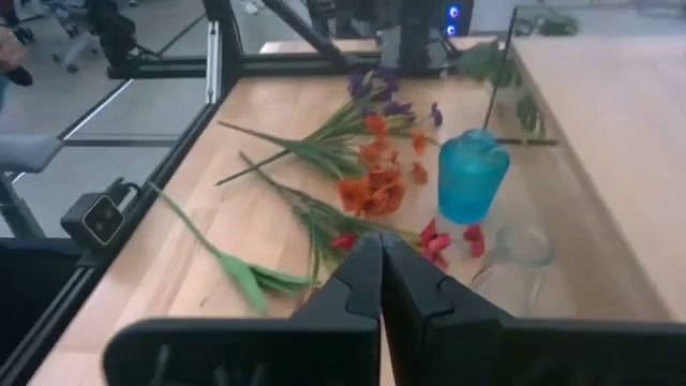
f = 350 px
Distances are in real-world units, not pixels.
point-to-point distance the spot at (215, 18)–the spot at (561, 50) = 21.5 in
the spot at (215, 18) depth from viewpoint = 24.3 in
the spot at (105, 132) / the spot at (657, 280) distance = 97.6 in
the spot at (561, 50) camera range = 13.8 in
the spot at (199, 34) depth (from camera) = 120.3 in
